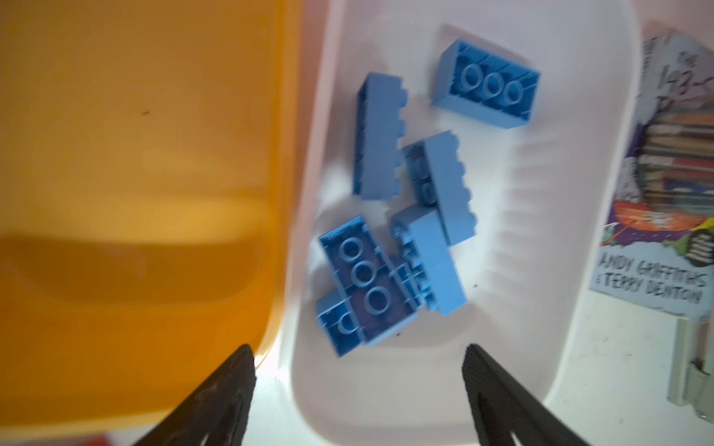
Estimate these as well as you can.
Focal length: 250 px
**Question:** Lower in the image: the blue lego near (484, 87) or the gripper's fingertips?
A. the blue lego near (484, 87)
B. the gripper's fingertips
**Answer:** B

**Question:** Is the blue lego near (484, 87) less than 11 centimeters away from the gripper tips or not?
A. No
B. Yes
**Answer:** A

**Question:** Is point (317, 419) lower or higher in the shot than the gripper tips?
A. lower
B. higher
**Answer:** A

